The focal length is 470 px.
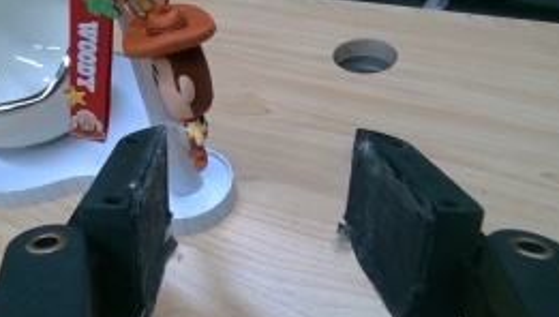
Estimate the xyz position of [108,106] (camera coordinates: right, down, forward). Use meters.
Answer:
(-0.081, -0.025, 0.210)

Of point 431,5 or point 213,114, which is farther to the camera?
point 431,5

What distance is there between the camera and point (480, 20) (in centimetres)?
40.5

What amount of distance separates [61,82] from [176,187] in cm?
9.4

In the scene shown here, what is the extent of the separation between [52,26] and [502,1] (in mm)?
1664

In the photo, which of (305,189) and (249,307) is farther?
(305,189)

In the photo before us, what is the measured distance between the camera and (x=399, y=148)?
3.83 inches

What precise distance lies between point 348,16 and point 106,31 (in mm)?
288

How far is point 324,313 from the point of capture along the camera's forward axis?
0.758ft

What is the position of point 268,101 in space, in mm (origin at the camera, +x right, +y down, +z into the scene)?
(-9, -42, 348)

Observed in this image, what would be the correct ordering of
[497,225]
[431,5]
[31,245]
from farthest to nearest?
[431,5], [497,225], [31,245]

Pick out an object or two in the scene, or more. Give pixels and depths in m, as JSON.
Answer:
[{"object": "Woody keychain", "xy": [170, 63], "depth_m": 0.169}, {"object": "red strap", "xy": [91, 16], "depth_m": 0.174}]

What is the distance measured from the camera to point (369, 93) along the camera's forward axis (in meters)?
0.347

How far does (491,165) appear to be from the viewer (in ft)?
0.959

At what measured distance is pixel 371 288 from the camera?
0.785 ft

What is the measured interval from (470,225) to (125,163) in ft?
0.200

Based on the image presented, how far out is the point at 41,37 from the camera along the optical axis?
33.0 cm

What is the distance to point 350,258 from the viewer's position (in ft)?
0.828
